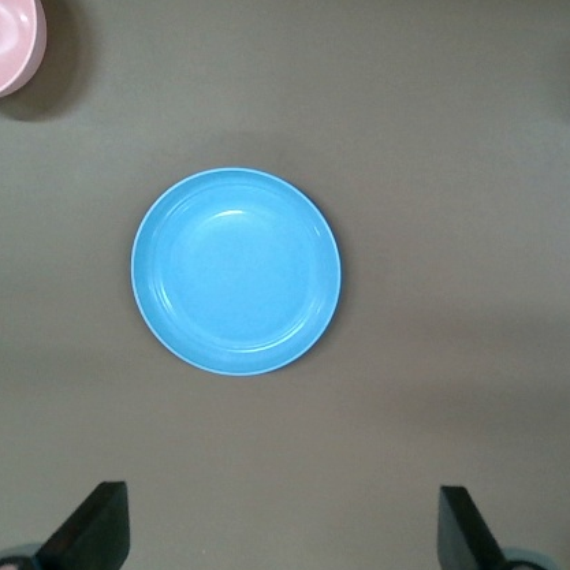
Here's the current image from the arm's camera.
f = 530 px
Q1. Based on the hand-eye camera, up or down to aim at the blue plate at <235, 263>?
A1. Up

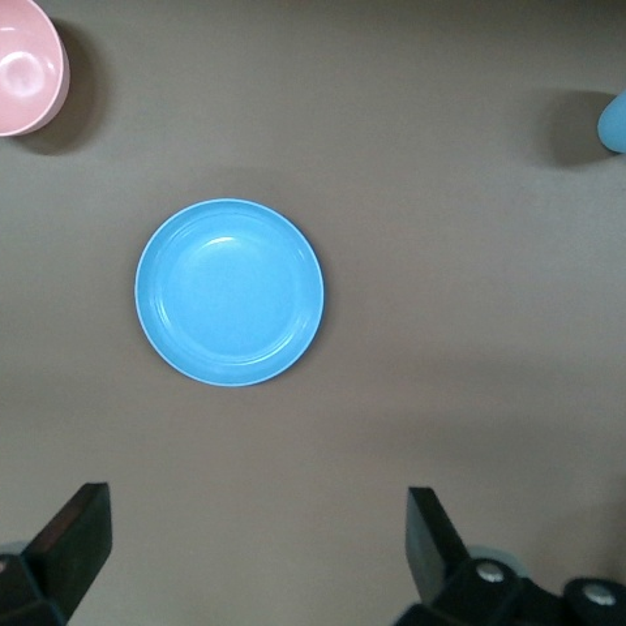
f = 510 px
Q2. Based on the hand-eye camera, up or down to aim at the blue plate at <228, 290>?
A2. Up

